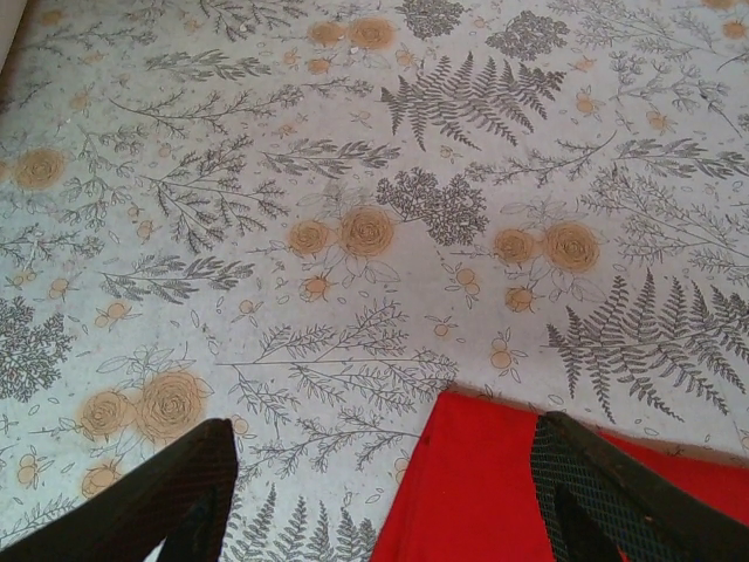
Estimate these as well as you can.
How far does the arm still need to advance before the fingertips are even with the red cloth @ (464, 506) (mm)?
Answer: About 97 millimetres
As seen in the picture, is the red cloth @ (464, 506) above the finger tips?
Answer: No
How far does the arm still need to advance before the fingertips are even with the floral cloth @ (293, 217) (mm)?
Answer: About 247 millimetres
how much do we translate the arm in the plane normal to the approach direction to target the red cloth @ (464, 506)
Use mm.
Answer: Right by 46 millimetres, down by 149 millimetres
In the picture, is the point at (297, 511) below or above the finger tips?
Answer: Below
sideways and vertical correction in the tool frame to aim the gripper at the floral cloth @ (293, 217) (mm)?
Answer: Left by 63 millimetres, down by 34 millimetres
